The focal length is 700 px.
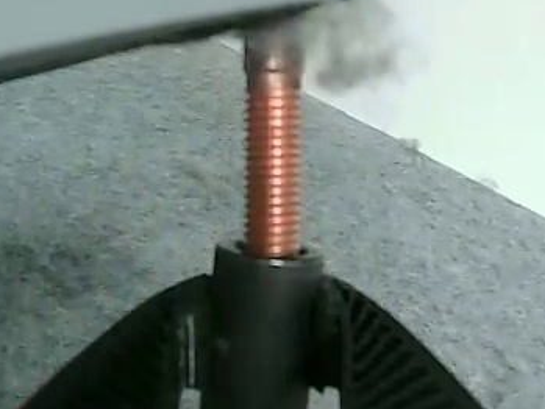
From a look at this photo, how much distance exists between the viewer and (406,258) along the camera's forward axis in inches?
15.03

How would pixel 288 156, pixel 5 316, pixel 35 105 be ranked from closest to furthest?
pixel 288 156 < pixel 5 316 < pixel 35 105

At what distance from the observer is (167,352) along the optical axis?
10.6 centimetres

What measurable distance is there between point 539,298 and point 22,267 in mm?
261

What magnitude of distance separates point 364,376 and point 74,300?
0.22m

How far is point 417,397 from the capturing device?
0.10m

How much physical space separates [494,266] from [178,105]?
226 mm

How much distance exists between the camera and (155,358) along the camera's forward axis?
104 millimetres

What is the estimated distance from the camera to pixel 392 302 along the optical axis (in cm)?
34.6

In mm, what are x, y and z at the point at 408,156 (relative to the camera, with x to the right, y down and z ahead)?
(94, -33, 485)

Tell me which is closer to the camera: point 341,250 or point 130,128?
point 341,250

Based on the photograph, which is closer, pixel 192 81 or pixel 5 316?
pixel 5 316

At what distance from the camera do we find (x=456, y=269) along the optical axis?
0.38 metres

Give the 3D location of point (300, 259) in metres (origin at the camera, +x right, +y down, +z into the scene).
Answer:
(0.005, 0.010, 0.122)

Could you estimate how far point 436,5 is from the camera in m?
0.46

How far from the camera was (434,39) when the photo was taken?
0.47 metres

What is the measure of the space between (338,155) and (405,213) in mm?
68
